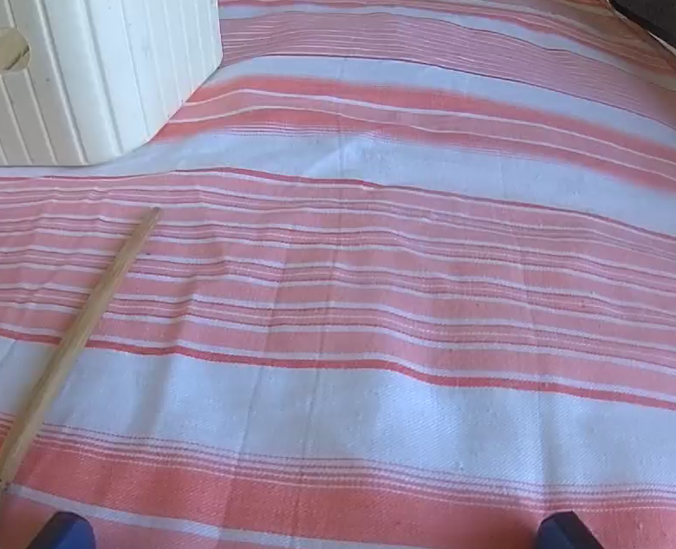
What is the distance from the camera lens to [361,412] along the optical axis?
12.4 centimetres

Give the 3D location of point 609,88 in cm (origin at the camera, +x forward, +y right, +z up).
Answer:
(28.2, 16.4, 11.9)

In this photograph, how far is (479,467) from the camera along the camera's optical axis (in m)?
0.114

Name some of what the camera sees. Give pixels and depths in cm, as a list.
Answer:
- white holder [80, 20]: 15.9 cm
- striped cloth [409, 367]: 13.4 cm

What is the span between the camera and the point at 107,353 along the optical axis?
0.135 meters

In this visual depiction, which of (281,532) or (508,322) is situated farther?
(508,322)

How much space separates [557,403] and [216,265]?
105 millimetres

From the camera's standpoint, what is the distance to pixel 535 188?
193 millimetres

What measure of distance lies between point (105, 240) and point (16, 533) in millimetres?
100

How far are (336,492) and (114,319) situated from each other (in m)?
0.081

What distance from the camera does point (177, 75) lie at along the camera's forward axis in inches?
8.79

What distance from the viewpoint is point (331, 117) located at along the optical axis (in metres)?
0.222

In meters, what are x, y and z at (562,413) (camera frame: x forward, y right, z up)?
(0.125, 0.058, -0.034)

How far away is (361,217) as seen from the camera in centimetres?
17.6

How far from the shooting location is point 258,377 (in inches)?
5.17

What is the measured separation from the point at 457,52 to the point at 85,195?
0.213 metres

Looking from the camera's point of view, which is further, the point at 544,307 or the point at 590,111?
the point at 590,111

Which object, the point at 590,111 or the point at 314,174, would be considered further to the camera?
the point at 590,111
